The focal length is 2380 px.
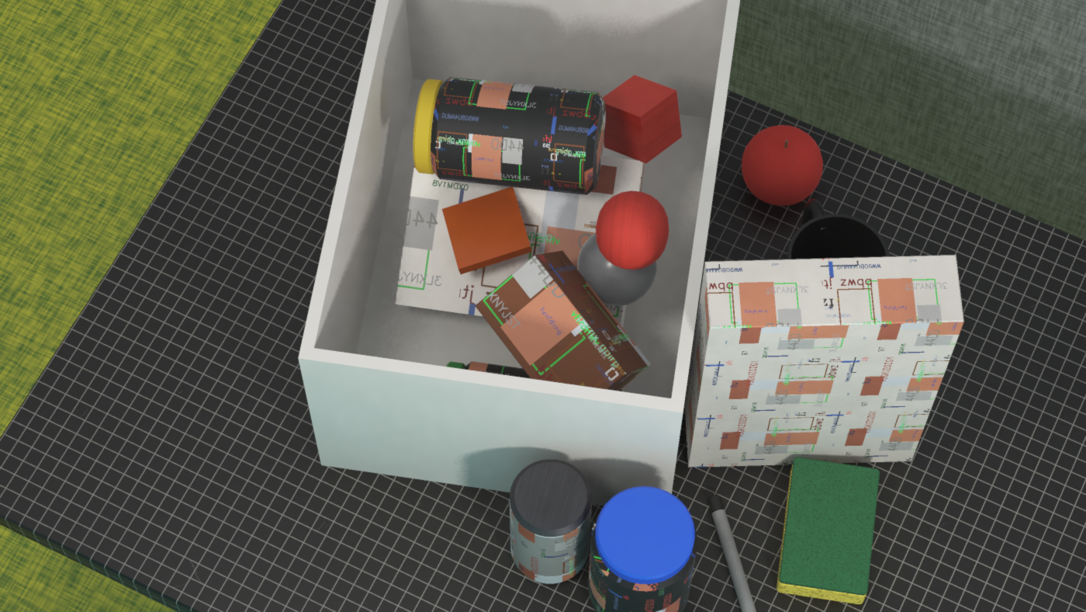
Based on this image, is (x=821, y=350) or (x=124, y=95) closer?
(x=821, y=350)

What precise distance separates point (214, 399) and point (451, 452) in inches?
9.23

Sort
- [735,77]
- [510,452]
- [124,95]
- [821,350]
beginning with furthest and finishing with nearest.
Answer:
1. [124,95]
2. [735,77]
3. [510,452]
4. [821,350]

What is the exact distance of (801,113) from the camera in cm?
262.0

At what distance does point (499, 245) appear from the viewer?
199.8cm

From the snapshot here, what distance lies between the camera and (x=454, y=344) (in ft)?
6.842

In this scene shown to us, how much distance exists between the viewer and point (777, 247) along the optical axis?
213.1cm

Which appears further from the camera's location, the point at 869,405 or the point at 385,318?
the point at 385,318

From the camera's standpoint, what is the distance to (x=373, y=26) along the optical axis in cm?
197.3

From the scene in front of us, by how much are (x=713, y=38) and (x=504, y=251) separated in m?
0.268

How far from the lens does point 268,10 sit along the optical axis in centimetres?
304.7

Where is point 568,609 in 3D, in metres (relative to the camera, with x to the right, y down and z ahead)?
(0.022, 0.252, 1.983)

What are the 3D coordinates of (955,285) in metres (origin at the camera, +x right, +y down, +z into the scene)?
(0.312, -0.016, 1.803)

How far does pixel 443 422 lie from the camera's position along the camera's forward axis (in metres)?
1.911

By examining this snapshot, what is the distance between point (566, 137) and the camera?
6.361 feet

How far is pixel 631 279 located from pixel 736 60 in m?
0.686

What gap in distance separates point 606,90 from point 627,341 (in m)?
0.310
